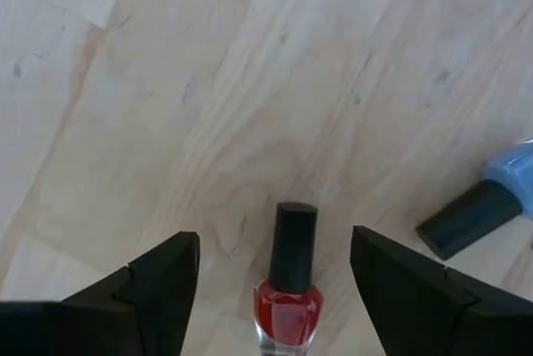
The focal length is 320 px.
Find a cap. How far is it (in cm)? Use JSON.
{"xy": [489, 206], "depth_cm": 11.3}
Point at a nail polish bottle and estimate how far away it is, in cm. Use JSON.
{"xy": [288, 300], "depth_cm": 12.0}
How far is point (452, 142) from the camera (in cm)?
12.4
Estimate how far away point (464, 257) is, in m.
0.130
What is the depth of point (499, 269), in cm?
13.0
